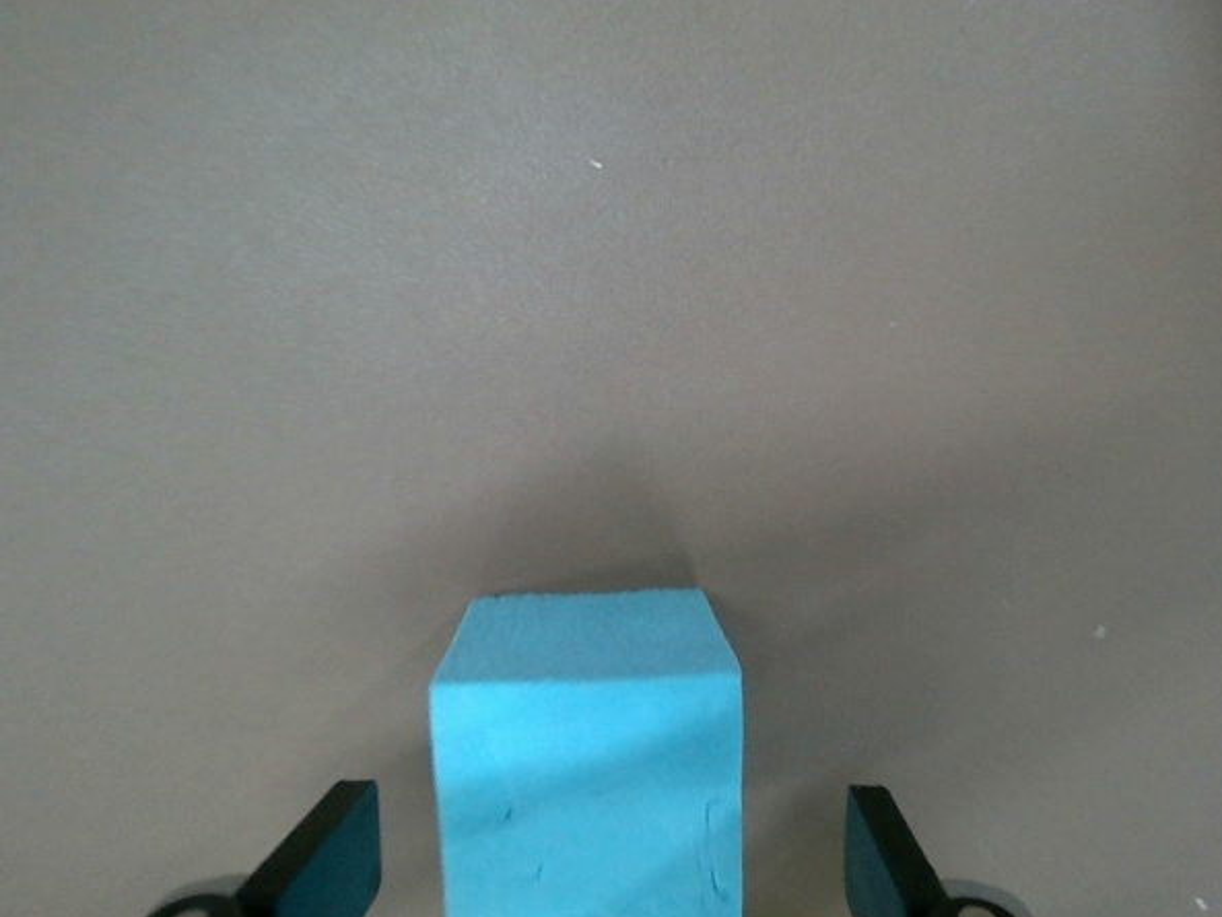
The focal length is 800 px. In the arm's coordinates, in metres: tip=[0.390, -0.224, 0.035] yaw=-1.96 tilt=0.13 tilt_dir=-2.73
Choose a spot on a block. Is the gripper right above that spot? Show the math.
Block: pixel (588, 802)
Where the gripper would land: (615, 803)
Error right in the picture ~ -0.006 m
Error up in the picture ~ 0.006 m
Picture right, in the arm's axes = (cos(yaw), sin(yaw)) = (cos(-1.96), sin(-1.96)) = (-0.379, -0.925)
Picture up, in the arm's axes = (-sin(yaw), cos(yaw)) = (0.925, -0.379)
Move = error right * picture right + error up * picture up = -0.006 * (-0.379, -0.925) + 0.006 * (0.925, -0.379) = (0.008, 0.003) m
New position = tip + move = (0.390, -0.224) + (0.008, 0.003) = (0.398, -0.221) m
Length of the move = sqrt(0.008**2 + 0.003**2) = 0.009 m
Lined up (within 0.02 m)? 0.009 < 0.02, so yes
